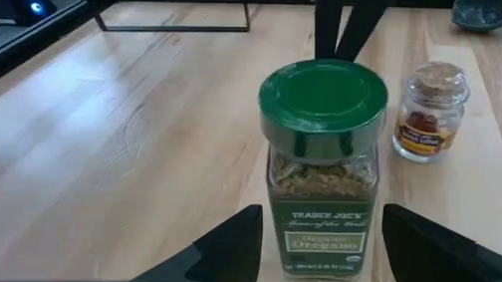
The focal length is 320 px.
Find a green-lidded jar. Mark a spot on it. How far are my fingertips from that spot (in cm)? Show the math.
Where the fingertips would meet: pixel (327, 221), depth ≈ 11.0 cm
Green-lidded jar: pixel (323, 94), depth ≈ 10.8 cm
Ahead = object depth − fingertip depth = 10.8 − 11.0 = -0.2 cm
Right of the fingertips ≈ -0.2 cm
Down from the fingertips ≈ -4.3 cm
Distance = √(ahead² + right² + down²) = √((-0.2)² + (-0.2)² + (-4.3)²) = 4.3 cm
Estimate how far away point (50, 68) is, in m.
0.364
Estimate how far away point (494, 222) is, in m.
0.194
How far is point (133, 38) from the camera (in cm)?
40.9
